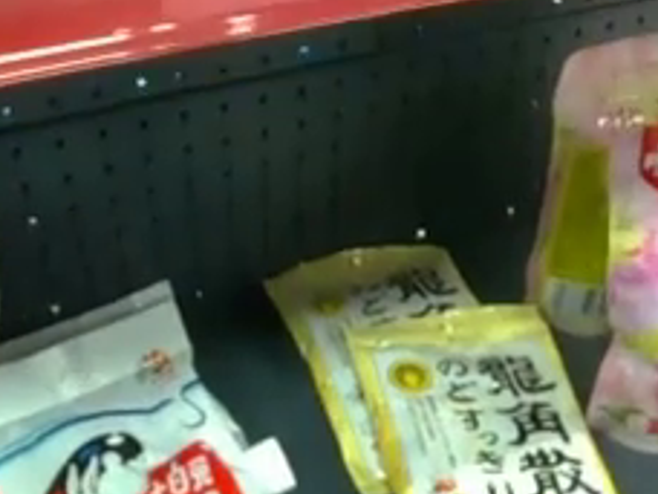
### Please tell me whether the spot at <431, 47> or the spot at <616, 131> is farther from the camera. Answer in a sentence.
The spot at <431, 47>, it's more distant.

### What is the depth value of the snack bags at pixel <497, 443> (centimetres)? Tell me briefly.
Roughly 54.4 centimeters.

### What's the camera's distance to the spot at <171, 235> (centimetres)? Answer in a sentence.
That's 61.0 centimeters.

### Find the distance between the spot at <463, 486> and the camera. I need it in centimetres. Answer in a sentence.
The depth is 51.8 centimeters.

### What distance separates the spot at <137, 88> from the camera (centimetres)? Answer in a sentence.
It's roughly 54.8 centimeters from the lens.

### Which is the far one, the spot at <370, 244> or the spot at <581, 472>? Answer in a sentence.
The spot at <370, 244> is deeper.

### How long would a straight line from the spot at <431, 47> to the snack bags at pixel <497, 443> be (centimetres)? Tell me briefly.
approx 25.3 centimeters

